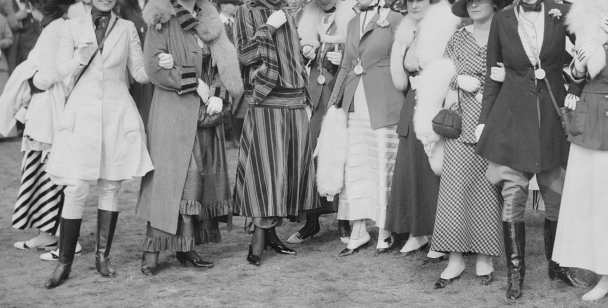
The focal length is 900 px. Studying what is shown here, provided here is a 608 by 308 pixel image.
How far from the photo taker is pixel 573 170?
16.8ft

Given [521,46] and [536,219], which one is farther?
[536,219]

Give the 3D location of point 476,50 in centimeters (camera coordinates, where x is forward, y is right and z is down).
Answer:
(566, 111, -66)

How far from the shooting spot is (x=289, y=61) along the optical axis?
251 inches

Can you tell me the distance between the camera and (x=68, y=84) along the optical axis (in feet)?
19.5

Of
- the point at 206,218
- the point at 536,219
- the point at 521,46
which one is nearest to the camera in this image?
the point at 521,46

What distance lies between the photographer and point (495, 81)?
5356mm

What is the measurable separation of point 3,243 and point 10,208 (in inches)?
56.1

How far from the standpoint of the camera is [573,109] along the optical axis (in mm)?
5110

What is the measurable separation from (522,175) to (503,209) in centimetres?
25

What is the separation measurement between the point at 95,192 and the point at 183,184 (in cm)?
341

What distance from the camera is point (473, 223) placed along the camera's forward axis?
5.68m

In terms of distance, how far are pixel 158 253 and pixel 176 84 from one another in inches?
46.7

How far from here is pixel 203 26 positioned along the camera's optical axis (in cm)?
615

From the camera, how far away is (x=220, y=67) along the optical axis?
20.4 ft

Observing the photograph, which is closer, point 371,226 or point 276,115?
point 276,115

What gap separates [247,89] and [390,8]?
1.25m

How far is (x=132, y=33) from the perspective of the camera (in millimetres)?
6074

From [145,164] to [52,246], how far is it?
139 centimetres

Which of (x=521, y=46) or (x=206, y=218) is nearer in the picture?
(x=521, y=46)

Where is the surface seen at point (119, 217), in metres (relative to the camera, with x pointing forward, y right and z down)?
(8.31, -1.67, 0.57)

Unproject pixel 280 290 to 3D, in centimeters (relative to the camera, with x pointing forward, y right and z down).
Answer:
(575, -14, 86)

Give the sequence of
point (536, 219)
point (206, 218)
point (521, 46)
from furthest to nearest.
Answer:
point (536, 219) > point (206, 218) > point (521, 46)
